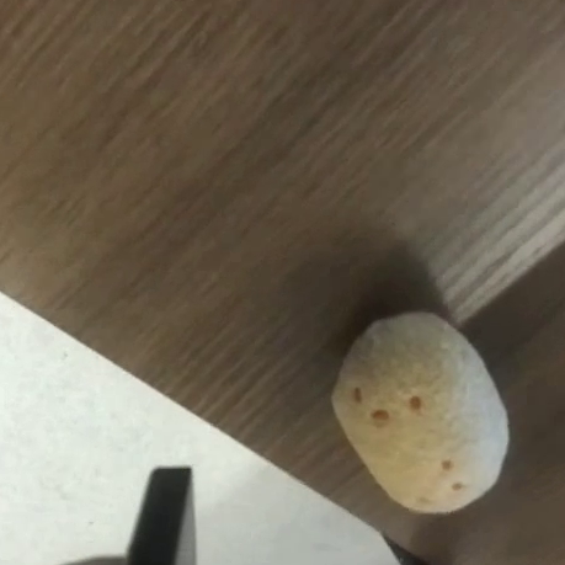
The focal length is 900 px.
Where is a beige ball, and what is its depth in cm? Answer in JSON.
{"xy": [419, 405], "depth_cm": 21.2}
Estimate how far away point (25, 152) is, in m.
0.193
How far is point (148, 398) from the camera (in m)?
1.076
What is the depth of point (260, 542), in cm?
126.2
